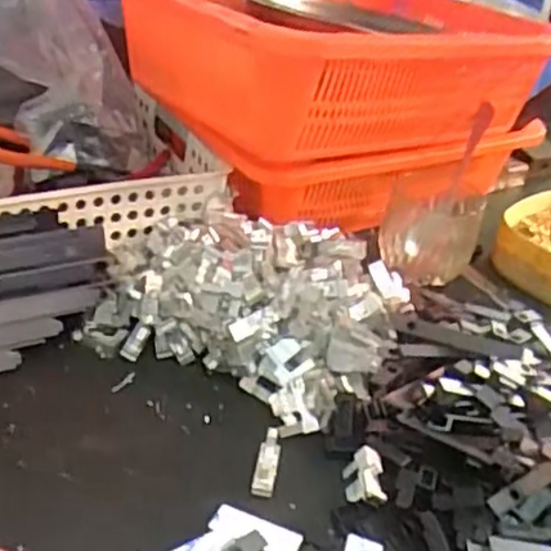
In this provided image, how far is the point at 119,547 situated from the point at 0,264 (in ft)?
0.718

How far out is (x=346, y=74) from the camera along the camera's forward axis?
0.552 m

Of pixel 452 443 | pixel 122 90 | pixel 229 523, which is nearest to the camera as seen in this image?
pixel 229 523

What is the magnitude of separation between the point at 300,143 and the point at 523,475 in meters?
0.288

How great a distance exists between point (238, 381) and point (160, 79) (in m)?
0.273

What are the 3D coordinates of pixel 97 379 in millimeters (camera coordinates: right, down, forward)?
(-124, 72, 519)

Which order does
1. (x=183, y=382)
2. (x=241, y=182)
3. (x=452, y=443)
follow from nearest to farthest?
(x=452, y=443) < (x=183, y=382) < (x=241, y=182)

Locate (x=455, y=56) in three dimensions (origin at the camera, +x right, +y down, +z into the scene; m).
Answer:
(0.140, -0.171, 0.600)

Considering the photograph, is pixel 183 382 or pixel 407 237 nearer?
pixel 183 382

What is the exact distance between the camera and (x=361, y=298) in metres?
0.543

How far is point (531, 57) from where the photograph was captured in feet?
2.224

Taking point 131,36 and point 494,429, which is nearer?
point 494,429

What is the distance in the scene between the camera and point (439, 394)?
502 mm

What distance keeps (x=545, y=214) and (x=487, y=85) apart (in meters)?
0.152

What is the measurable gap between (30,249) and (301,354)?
206 mm

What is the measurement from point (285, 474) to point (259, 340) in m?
0.096

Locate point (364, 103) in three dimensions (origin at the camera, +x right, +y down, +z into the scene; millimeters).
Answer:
(69, -132, 591)

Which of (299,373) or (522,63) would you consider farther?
(522,63)

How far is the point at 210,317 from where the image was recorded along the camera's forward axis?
534 millimetres

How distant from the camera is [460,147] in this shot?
705 mm

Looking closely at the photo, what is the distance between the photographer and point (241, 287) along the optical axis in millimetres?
532

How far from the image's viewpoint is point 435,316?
57.9cm

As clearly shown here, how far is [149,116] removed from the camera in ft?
2.501
